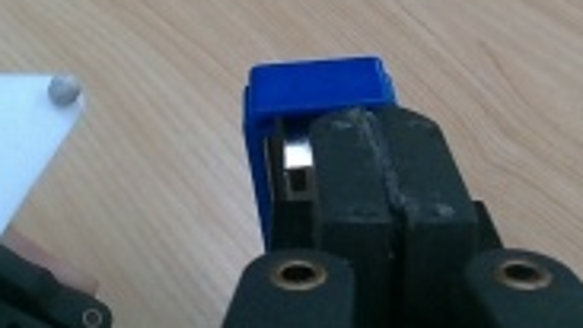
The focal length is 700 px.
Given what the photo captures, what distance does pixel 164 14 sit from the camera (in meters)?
0.33

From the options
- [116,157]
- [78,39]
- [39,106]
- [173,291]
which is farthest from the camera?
[78,39]

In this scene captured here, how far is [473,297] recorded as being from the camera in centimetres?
7.0

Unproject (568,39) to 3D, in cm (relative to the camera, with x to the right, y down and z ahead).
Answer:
(12.7, -5.7, 30.9)

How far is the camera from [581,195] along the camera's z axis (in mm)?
256

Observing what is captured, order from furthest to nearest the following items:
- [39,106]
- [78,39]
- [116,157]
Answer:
[78,39] → [116,157] → [39,106]

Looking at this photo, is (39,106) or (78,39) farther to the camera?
(78,39)

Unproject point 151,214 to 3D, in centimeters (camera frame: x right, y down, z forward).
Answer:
(-5.2, 1.9, 26.0)

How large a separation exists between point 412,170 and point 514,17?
259mm

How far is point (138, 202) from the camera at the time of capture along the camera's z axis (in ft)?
0.87

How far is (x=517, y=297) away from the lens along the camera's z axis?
2.68 inches

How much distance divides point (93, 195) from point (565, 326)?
227 millimetres

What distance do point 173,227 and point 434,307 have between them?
0.19 metres

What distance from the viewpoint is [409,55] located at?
30.7 centimetres

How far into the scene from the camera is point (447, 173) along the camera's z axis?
86 millimetres

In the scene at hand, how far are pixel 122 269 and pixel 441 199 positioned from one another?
186 mm

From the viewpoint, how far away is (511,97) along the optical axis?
289mm

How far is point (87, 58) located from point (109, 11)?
33mm

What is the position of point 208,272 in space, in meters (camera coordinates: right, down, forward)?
(-0.029, 0.037, 0.245)

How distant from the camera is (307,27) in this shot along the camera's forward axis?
12.67 inches

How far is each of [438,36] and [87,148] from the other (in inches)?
6.35

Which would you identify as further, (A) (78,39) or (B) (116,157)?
(A) (78,39)
